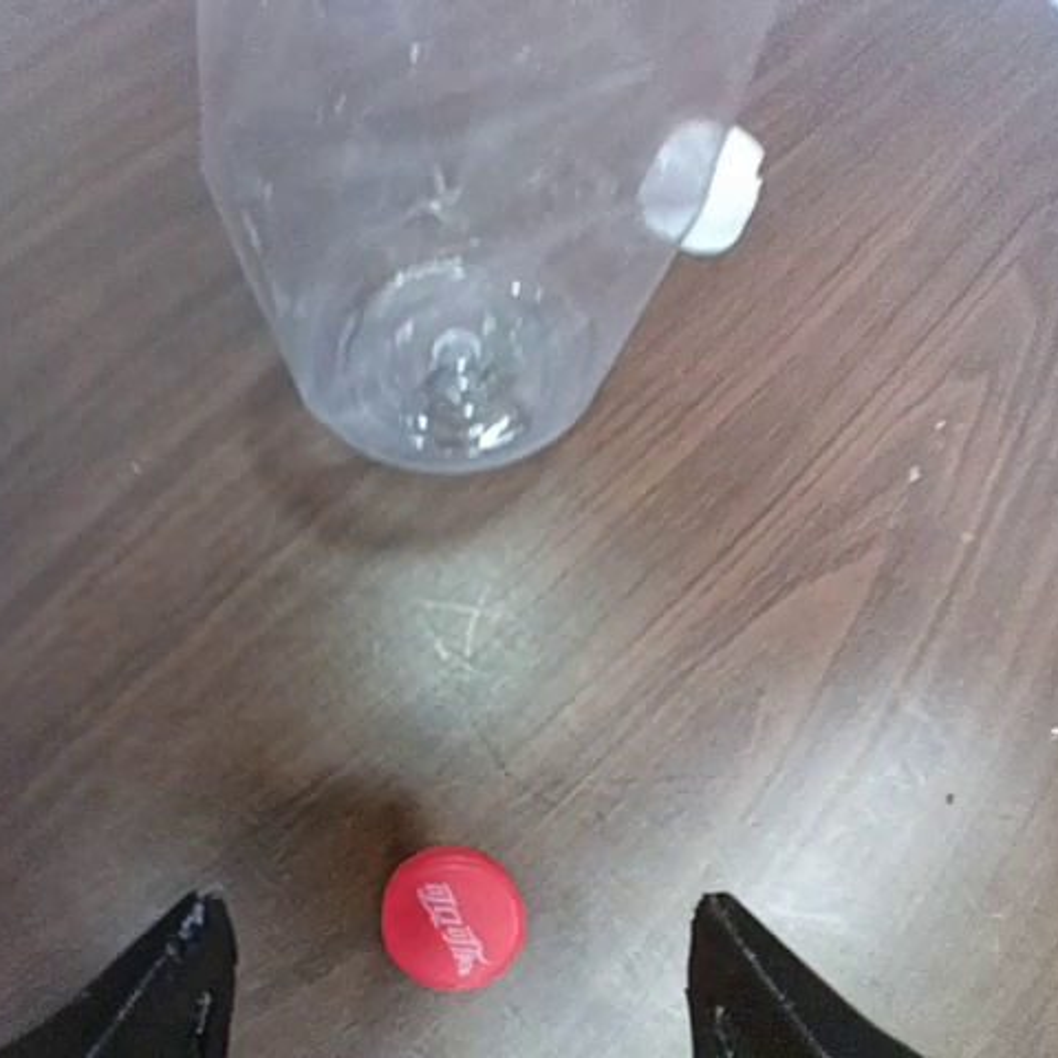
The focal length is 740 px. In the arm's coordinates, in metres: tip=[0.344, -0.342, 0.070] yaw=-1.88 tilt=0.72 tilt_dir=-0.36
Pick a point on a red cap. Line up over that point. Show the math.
Red cap: pixel (450, 909)
Spot straight below the gripper: (449, 886)
Error right in the picture ≈ 0.000 m
Error up in the picture ≈ -0.004 m
Picture right, in the arm's axes = (cos(yaw), sin(yaw)) = (cos(-1.88), sin(-1.88)) = (-0.304, -0.953)
Picture up, in the arm's axes = (-sin(yaw), cos(yaw)) = (0.953, -0.304)
Move = error right × picture right + error up × picture up = 0.000 × (-0.304, -0.953) + (-0.004) × (0.953, -0.304) = (-0.004, 0.001) m
Target = tip + move = (0.344, -0.342) + (-0.004, 0.001) = (0.340, -0.341) m
Distance to move = √((-0.004)² + 0.001²) = 0.004 m
Lined up to begin with (within 0.02 m)? 0.004 < 0.02, so yes
